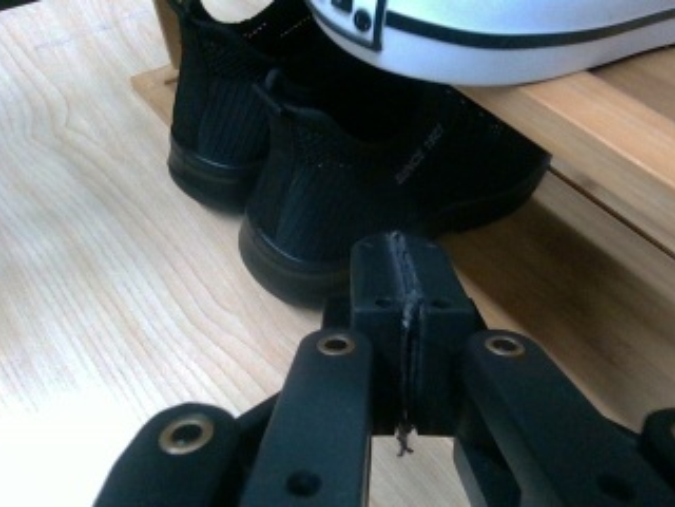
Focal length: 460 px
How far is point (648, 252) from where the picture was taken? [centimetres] About 31.7 centimetres from the camera.
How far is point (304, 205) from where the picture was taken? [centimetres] About 22.5 centimetres from the camera.
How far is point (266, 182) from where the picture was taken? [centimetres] About 23.5 centimetres from the camera.
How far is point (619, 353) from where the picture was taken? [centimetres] About 27.1 centimetres from the camera.
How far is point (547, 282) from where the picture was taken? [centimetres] About 29.8 centimetres from the camera.
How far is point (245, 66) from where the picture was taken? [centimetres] About 24.0 centimetres from the camera.
